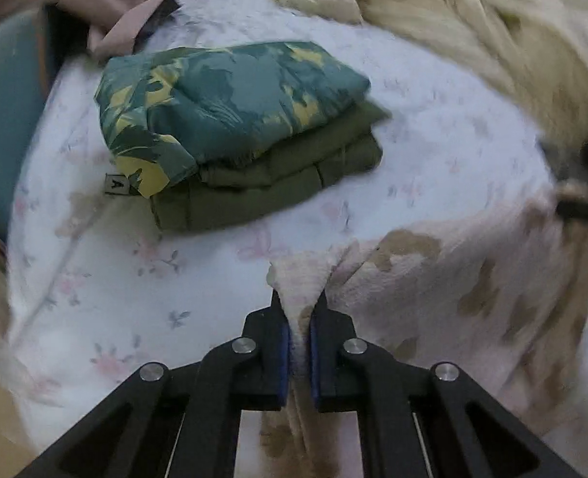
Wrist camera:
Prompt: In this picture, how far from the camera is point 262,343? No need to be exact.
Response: 8 cm.

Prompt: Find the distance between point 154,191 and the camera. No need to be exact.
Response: 21 cm.

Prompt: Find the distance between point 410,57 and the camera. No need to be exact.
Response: 52 cm.

